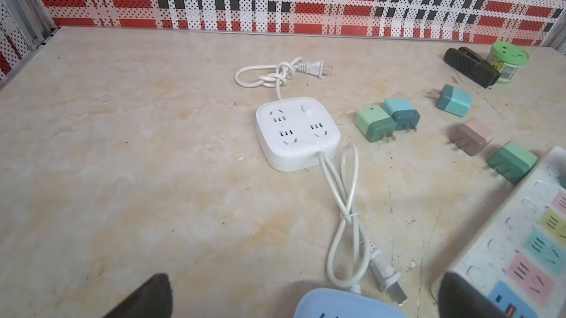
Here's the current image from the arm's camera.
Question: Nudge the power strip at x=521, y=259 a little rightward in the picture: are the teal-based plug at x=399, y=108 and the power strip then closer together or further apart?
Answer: Further apart

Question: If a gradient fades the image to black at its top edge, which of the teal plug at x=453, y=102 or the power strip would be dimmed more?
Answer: The teal plug

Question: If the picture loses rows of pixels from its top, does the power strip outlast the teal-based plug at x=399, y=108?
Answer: Yes

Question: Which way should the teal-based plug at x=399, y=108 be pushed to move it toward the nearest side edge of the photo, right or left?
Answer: Right

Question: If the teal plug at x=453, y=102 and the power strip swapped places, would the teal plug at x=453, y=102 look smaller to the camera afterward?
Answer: No

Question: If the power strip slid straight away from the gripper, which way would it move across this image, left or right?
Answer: Right

